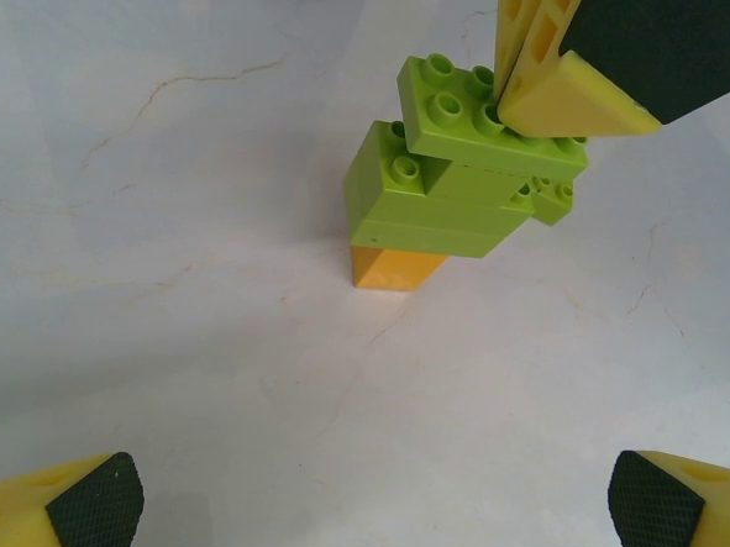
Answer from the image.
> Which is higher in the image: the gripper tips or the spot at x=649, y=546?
the gripper tips
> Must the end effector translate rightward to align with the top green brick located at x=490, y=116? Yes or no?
yes
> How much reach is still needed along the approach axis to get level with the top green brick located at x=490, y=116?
approx. 86 mm
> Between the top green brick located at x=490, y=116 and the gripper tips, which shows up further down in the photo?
the gripper tips
